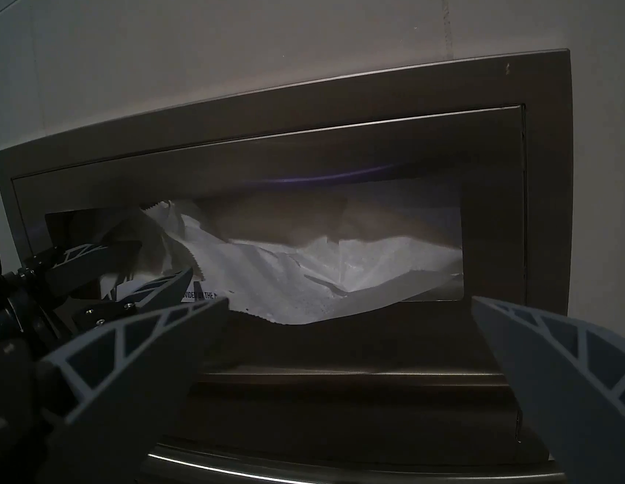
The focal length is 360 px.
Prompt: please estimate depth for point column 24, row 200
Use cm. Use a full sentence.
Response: Point column 24, row 200 lies at roughly 28.6 centimetres from the camera.

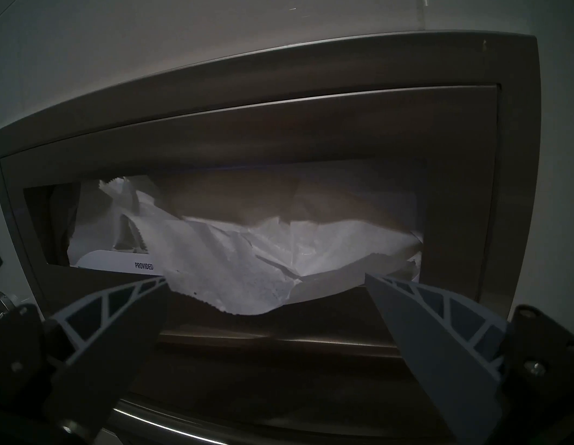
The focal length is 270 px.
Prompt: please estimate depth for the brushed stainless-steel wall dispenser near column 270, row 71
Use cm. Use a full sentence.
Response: The brushed stainless-steel wall dispenser near column 270, row 71 lies at roughly 12.6 centimetres from the camera.

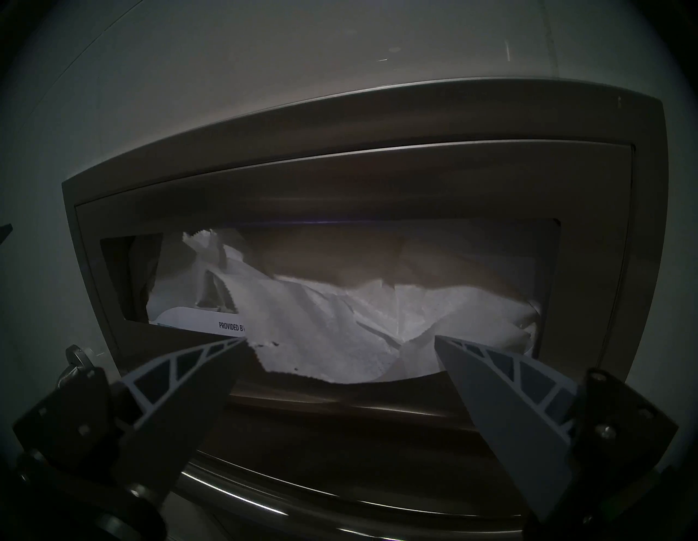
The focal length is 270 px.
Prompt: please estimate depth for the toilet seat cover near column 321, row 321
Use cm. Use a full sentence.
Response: The toilet seat cover near column 321, row 321 lies at roughly 13.6 centimetres from the camera.

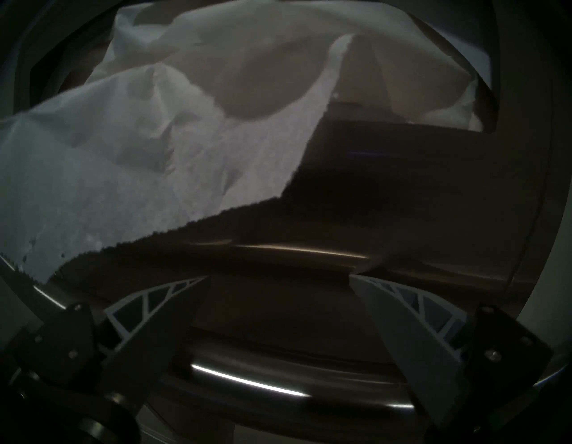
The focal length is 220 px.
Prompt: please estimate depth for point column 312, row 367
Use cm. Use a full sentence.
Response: Point column 312, row 367 lies at roughly 8.6 centimetres from the camera.

